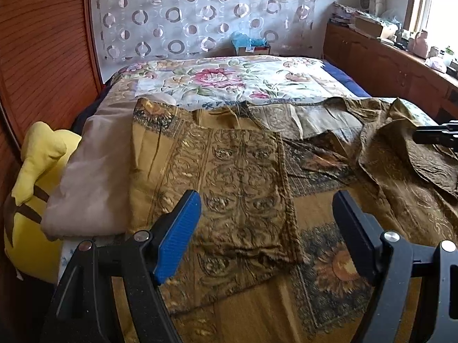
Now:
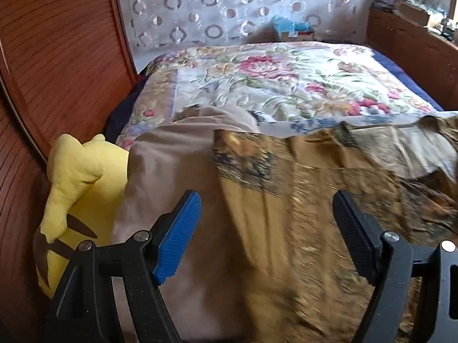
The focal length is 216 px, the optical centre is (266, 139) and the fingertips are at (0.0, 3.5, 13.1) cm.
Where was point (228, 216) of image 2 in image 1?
[131, 145]
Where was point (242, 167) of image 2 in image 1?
[150, 119]
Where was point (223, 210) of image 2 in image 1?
[130, 142]
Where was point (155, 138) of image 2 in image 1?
[103, 112]
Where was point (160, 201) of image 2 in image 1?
[97, 144]
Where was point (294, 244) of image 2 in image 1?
[174, 167]
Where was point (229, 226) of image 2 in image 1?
[131, 151]
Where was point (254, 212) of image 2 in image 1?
[149, 143]
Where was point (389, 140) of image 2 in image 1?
[284, 113]
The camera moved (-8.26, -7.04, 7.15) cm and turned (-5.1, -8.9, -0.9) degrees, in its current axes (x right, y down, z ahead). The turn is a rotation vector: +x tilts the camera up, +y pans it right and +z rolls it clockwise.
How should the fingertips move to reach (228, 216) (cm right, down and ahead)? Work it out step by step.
In image 1: (131, 145)
Lens distortion: large, but it mostly cancels out here
With the camera's turn undone = (131, 145) rotated by (5.1, 8.9, 0.9) degrees = (174, 124)
Disparity in y = 124 − 216 = -92 px
Pixels from centre = 124 − 139 = -15 px
Depth = (focal length × move down − pixels from centre × move ahead) ÷ disparity = (216 × (-7.04) − (-15) × 7.15) ÷ (-92) = (-1520.64 − (-107.25)) ÷ (-92) = -1413.39 ÷ (-92) = 15.4 cm
Right of the camera ≈ -2.8 cm
Down from the camera ≈ 5.8 cm
Offset = (right, down, depth) − fingertips = (-2.8, 5.8, 15.4) − (0.0, 3.5, 13.1) = (-2.8, 2.3, 2.3) cm
Between the fingers? no
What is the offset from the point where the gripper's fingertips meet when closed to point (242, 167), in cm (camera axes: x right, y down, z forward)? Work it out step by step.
In image 1: (150, 119)
Lens distortion: large, but it mostly cancels out here
With the camera's turn undone = (150, 119) rotated by (5.1, 8.9, 0.9) degrees = (190, 100)
Disparity in y = 100 − 167 = -67 px
Pixels from centre = 100 − 139 = -39 px
Depth = (focal length × move down − pixels from centre × move ahead) ÷ disparity = (216 × (-7.04) − (-39) × 7.15) ÷ (-67) = (-1520.64 − (-278.85)) ÷ (-67) = -1241.79 ÷ (-67) = 18.5 cm
Right of the camera = (x − centre x) × depth ÷ focal length = (242 − 266) × 18.5 ÷ 216 = -2.1 cm
Down from the camera = (y − centre y) × depth ÷ focal length = (167 − 139) × 18.5 ÷ 216 = 2.4 cm
Offset = (right, down, depth) − fingertips = (-2.1, 2.4, 18.5) − (0.0, 3.5, 13.1) = (-2.1, -1.1, 5.4) cm
Between the fingers? no
